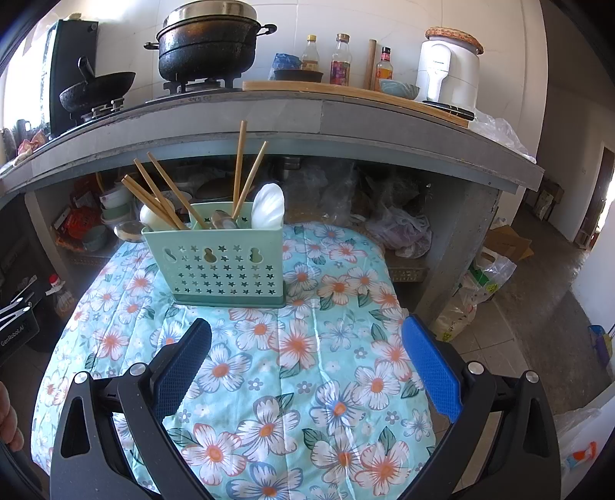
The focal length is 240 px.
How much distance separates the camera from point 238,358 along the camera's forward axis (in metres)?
0.26

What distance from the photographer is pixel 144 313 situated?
296 mm

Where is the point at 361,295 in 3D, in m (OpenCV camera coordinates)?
(0.090, 0.065, 0.364)

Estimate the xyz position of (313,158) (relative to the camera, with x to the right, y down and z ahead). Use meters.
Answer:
(0.024, -0.258, 0.604)

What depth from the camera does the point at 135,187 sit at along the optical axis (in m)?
0.19

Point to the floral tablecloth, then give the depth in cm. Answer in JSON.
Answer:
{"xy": [293, 365], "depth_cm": 26.4}

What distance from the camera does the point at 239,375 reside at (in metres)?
0.24

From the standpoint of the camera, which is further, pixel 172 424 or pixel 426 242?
pixel 426 242

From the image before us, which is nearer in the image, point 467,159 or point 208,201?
point 467,159

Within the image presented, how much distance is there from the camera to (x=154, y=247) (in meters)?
0.26

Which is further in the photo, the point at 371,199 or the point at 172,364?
the point at 371,199

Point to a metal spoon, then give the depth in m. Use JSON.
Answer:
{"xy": [224, 219], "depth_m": 0.266}

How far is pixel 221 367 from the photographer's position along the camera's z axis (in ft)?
0.81

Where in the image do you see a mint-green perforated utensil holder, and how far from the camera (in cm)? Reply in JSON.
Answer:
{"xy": [221, 265], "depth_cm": 28.7}

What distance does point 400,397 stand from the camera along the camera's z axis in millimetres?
238

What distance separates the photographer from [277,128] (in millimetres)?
329

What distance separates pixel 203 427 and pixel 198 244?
21.3 cm

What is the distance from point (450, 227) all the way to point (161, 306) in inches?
26.10

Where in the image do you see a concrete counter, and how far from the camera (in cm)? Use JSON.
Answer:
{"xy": [346, 115], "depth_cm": 31.8}

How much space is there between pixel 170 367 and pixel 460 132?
497mm

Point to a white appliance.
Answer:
(450, 73)

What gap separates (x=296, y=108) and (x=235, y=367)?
0.37 m

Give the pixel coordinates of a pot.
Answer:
(208, 45)
